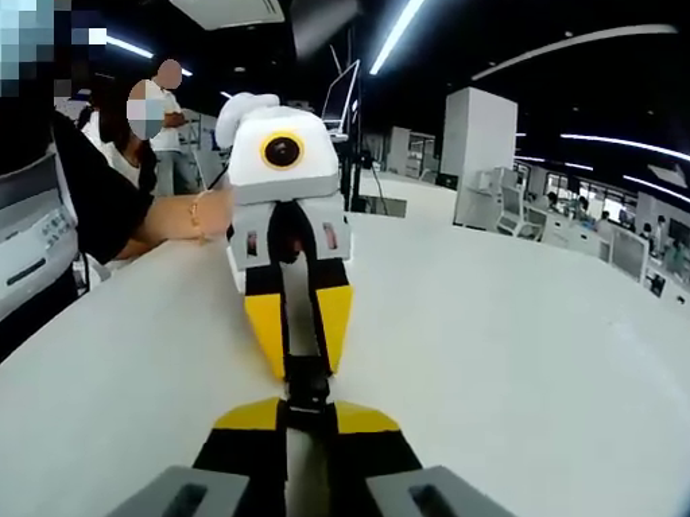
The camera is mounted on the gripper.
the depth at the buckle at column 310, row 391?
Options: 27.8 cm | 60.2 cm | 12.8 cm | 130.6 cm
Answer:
12.8 cm
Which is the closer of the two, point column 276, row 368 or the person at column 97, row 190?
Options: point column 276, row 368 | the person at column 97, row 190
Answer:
point column 276, row 368
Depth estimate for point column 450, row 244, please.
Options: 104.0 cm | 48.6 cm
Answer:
48.6 cm
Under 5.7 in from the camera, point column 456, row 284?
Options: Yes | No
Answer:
No
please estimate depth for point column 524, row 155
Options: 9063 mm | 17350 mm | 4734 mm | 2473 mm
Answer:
4734 mm
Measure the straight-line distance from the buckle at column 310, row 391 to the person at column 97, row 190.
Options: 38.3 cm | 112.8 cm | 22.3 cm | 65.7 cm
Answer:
38.3 cm
